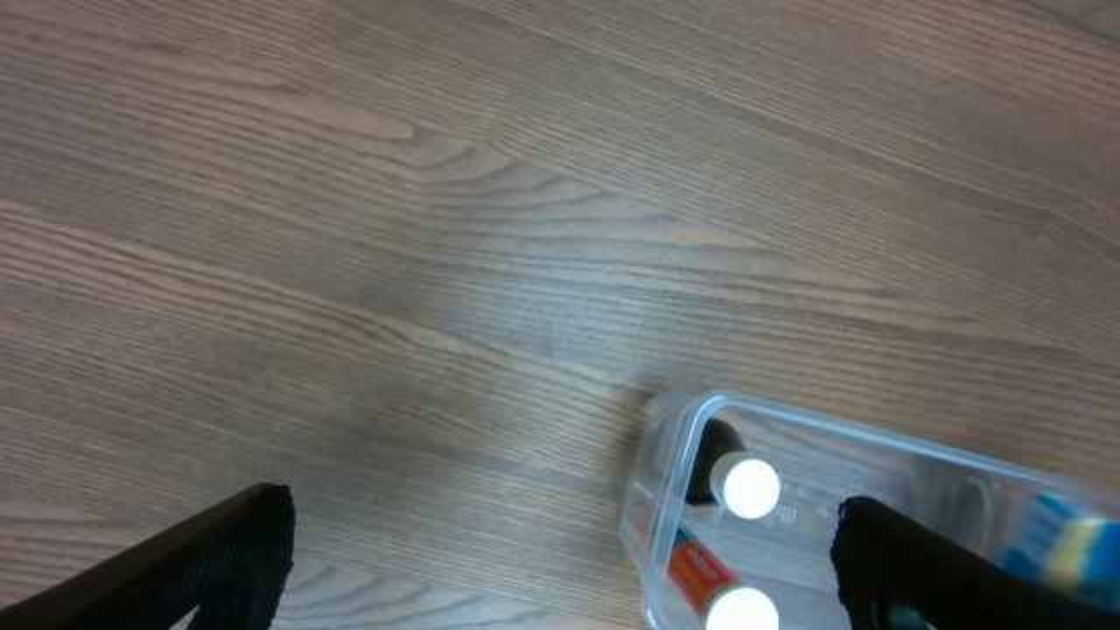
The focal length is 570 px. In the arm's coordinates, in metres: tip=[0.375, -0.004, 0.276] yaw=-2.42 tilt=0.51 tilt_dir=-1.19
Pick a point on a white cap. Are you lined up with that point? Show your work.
White cap: at (744, 480)
Going straight down, the gripper lands at: (480, 378)
Offset right in the image: about 0.124 m
Offset up in the image: about -0.040 m
Image right, in the arm's axes = (cos(yaw), sin(yaw)) = (cos(-2.42), sin(-2.42)) = (-0.751, -0.661)
Image up, in the arm's axes = (-sin(yaw), cos(yaw)) = (0.661, -0.751)
Move = offset right * image right + offset up * image up = 0.124 * (-0.751, -0.661) + (-0.040) * (0.661, -0.751) = (-0.120, -0.052) m
Goal = tip + move = (0.375, -0.004) + (-0.120, -0.052) = (0.255, -0.056) m
Length of the move = sqrt((-0.120)^2 + (-0.052)^2) = 0.131 m
Lined up (within 0.02 m)? 0.131 >= 0.02, so no
